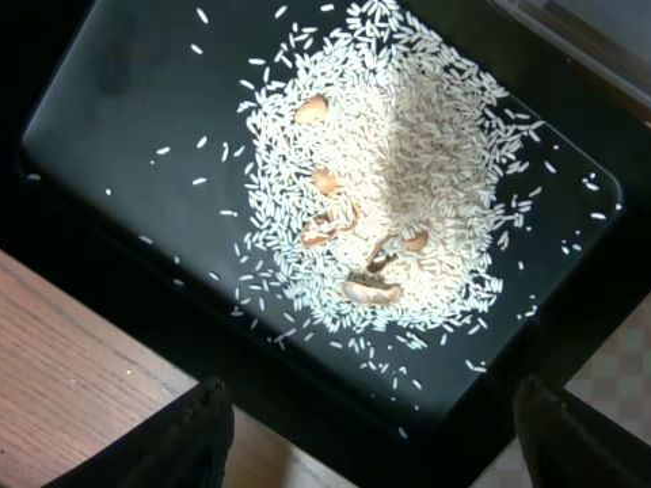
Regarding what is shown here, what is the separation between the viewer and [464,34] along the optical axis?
0.180 meters

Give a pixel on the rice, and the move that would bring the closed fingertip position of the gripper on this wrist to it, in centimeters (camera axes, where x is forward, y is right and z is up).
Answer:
(393, 176), offset (10.3, 2.2, 6.4)

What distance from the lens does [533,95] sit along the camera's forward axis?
0.594ft

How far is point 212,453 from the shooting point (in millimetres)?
92

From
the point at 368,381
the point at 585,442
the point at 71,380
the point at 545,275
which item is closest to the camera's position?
the point at 585,442

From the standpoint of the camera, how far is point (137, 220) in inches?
8.76

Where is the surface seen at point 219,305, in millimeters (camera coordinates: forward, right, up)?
(226, -52, -31)

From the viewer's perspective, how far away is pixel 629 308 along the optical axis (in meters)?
0.161

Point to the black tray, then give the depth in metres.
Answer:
[109,82], 0.211 metres

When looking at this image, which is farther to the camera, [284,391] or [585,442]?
[284,391]

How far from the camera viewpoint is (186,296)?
22.5cm

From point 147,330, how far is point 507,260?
0.164 metres

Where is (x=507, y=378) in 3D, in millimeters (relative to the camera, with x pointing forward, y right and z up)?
(205, 88, -65)

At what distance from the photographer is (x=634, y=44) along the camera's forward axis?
0.557ft

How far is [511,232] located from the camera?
0.652 feet

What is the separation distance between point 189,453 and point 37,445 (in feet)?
0.770

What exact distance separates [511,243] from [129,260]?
18.4 centimetres

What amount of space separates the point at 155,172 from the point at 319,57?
0.308ft

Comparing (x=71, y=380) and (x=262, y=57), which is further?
(x=71, y=380)
